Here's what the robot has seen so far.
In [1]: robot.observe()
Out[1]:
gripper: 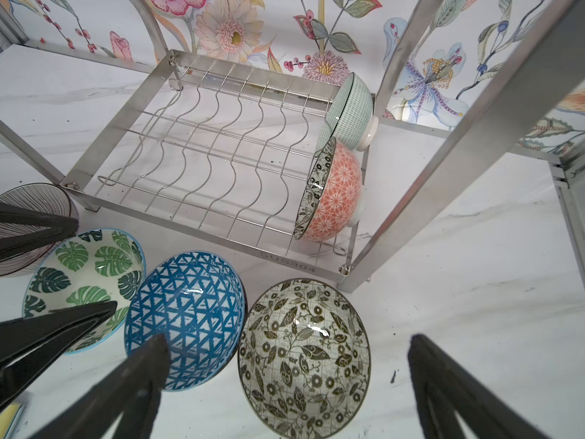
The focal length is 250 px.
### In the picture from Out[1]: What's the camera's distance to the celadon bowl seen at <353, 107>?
Estimated at 28.6 centimetres.

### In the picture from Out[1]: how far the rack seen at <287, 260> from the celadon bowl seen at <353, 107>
Somewhere around 18.5 centimetres.

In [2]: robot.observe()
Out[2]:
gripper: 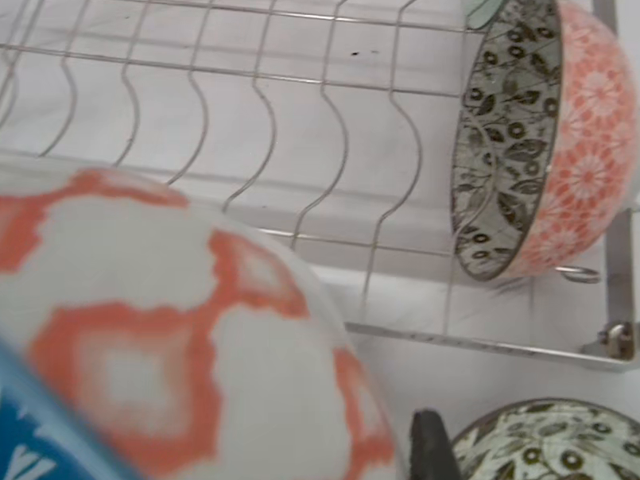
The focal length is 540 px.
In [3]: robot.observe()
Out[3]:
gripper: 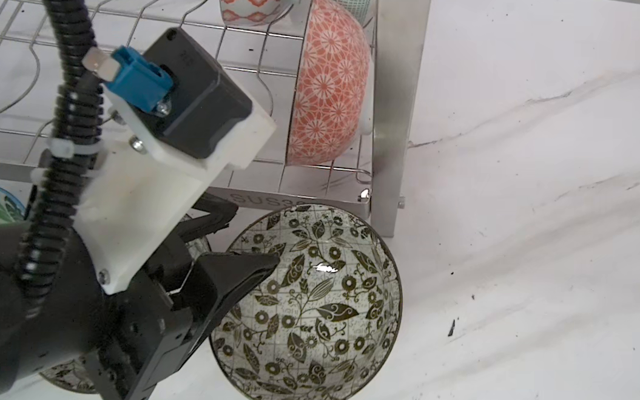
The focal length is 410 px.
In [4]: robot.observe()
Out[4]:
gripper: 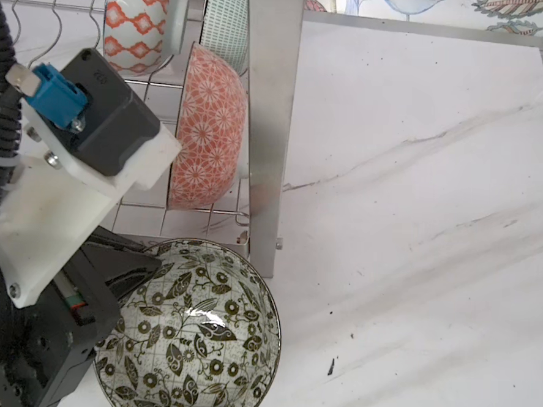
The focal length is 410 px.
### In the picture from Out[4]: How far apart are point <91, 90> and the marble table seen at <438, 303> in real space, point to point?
Roughly 31.0 centimetres.

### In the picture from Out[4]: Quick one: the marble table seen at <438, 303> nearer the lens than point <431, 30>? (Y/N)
Y

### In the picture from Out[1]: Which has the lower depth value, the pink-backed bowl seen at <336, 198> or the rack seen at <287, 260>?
The pink-backed bowl is closer to the camera.

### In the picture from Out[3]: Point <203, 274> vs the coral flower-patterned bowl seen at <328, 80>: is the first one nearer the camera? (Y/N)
Y

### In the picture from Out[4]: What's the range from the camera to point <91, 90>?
Its depth is about 16.0 centimetres.

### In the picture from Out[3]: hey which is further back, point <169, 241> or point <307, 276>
Point <307, 276> is the farther one.

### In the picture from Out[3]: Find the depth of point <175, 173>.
It's roughly 17.6 centimetres from the lens.

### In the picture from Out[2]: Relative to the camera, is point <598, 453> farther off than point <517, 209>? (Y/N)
N

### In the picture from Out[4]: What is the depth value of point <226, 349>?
Roughly 29.0 centimetres from the viewpoint.

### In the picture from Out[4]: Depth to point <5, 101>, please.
12.1 centimetres.

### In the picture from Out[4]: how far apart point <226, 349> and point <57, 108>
About 19.7 centimetres, straight-line.

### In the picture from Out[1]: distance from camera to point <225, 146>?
I'd say 41.0 centimetres.

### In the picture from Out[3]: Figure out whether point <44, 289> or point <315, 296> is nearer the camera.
The nearer one is point <44, 289>.

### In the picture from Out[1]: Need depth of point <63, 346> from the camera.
About 16.4 centimetres from the camera.

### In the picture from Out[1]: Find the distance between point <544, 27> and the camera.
Close to 7.0 centimetres.

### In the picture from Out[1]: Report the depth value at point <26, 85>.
About 46.1 centimetres.

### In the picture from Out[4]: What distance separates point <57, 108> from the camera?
That's 14.9 centimetres.

